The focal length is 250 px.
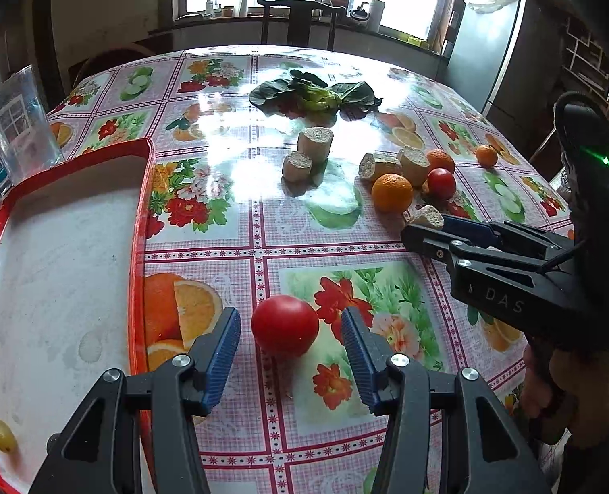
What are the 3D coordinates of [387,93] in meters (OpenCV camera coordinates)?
(0.140, -0.250, 0.335)

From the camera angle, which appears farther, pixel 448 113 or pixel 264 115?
pixel 448 113

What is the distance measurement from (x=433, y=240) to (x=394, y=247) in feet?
0.111

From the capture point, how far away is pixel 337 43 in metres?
1.074

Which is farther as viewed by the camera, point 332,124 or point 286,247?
point 332,124

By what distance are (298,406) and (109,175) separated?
0.775ft

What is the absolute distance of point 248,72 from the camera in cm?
30.0

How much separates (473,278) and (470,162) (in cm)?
28.1

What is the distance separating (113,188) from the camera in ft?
0.548

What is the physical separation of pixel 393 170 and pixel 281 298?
6.10 inches

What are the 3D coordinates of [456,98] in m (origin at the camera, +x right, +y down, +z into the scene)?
(0.353, -0.337, 0.411)

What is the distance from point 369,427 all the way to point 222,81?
40.7 centimetres

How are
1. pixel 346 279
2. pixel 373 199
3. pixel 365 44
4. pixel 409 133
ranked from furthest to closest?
pixel 365 44, pixel 409 133, pixel 373 199, pixel 346 279

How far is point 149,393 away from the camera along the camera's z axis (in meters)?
0.059

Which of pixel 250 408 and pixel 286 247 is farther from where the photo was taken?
pixel 286 247

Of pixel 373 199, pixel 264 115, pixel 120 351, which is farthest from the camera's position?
pixel 264 115

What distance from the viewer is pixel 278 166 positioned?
0.209 meters

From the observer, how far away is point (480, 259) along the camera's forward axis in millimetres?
106

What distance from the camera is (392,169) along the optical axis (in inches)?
7.90

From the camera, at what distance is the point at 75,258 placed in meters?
0.126

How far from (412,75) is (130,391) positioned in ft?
2.035

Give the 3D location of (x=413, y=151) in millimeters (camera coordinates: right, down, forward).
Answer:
(109, -93, 216)

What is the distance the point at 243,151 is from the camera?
0.216m
